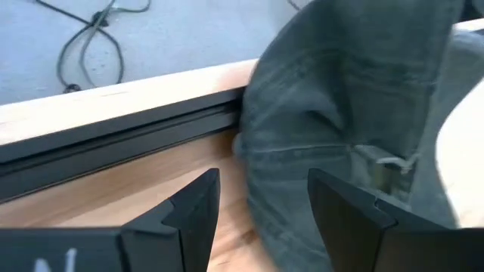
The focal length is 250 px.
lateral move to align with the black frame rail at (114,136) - 6.9 cm left
